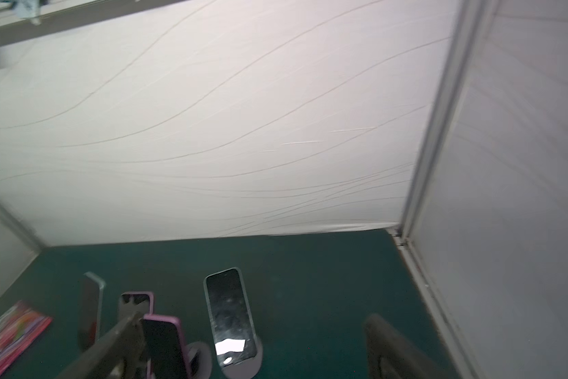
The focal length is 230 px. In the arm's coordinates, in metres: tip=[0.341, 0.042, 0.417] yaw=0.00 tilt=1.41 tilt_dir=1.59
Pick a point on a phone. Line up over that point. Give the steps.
Phone: at (230, 317)
Going straight down, the gripper lands: below the image
Offset right in the image ≈ -0.080 m
Offset up in the image ≈ 0.173 m
Image right, in the arm's axes = (cos(yaw), sin(yaw)) = (cos(0.00), sin(0.00)) = (1.000, 0.000)
Image up, in the arm's axes = (-sin(yaw), cos(yaw)) = (0.000, 1.000)
Move = offset right × image right + offset up × image up = -0.080 × (1.000, 0.000) + 0.173 × (0.000, 1.000) = (-0.080, 0.173) m
New position = tip + move = (0.341, 0.042) + (-0.080, 0.173) = (0.261, 0.215) m
Length of the move = √((-0.080)² + 0.173²) = 0.191 m
Lined up before moving (within 0.02 m)? 0.191 ≥ 0.02, so no
